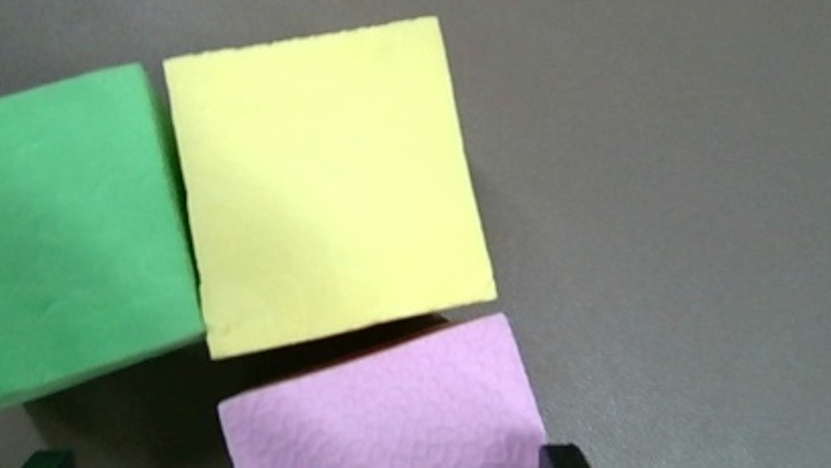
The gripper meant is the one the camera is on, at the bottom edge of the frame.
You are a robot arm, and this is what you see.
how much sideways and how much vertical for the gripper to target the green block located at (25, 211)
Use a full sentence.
Pointing the fingers straight at the green block located at (25, 211) calls for a shift of 57 millimeters to the left and 52 millimeters up.
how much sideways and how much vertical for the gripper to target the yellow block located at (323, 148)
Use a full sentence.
Pointing the fingers straight at the yellow block located at (323, 148) calls for a shift of 3 millimeters to the right and 64 millimeters up.
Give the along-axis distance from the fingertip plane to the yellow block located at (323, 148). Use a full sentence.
The fingertips would draw level with the yellow block located at (323, 148) after a forward move of 9 millimeters.
